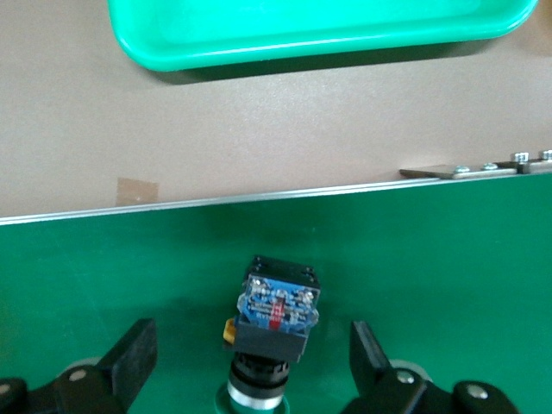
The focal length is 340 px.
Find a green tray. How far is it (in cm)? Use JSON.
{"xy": [167, 34], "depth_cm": 21.6}
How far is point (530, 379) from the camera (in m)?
0.185
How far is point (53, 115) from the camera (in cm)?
22.8
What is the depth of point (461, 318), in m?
0.179
